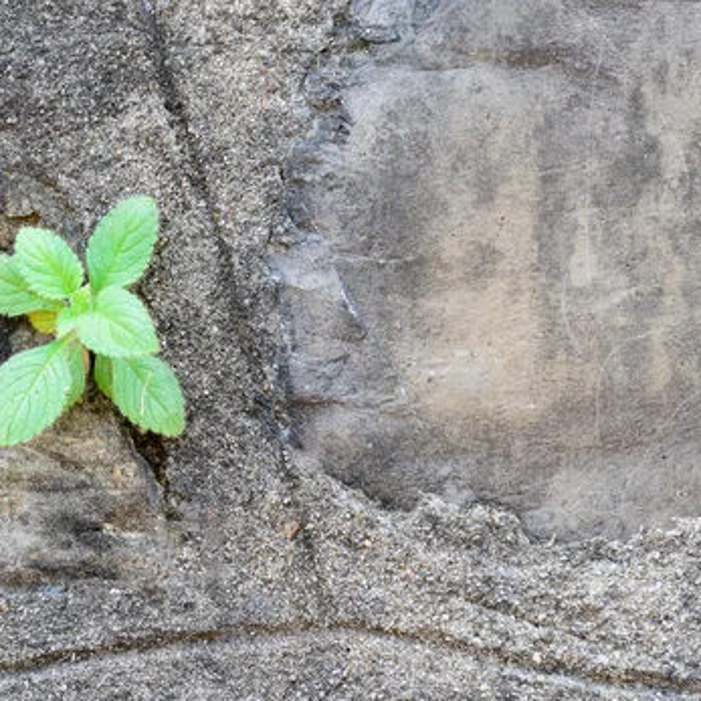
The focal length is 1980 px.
Q: distance between the small sprout @ 79,326 and the green leaf @ 31,392 in centimeters?
Answer: 3.1
What distance separates the small sprout from the camera in centimeters?
Answer: 75.3
